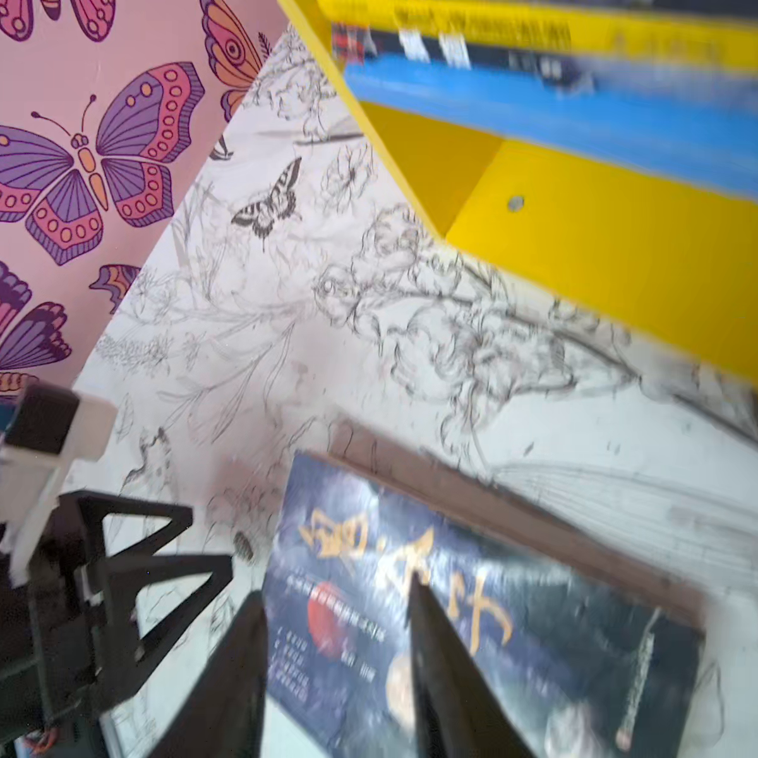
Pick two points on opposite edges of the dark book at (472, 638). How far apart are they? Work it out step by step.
Actual size ≈ 21.5 cm
Edge pixels: (263, 591), (692, 689)
Apparent size = √((692 − 263)² + (689 − 591)²) = 440 px
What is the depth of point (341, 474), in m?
0.255
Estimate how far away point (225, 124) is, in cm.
55.0
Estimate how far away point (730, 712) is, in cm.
17.7
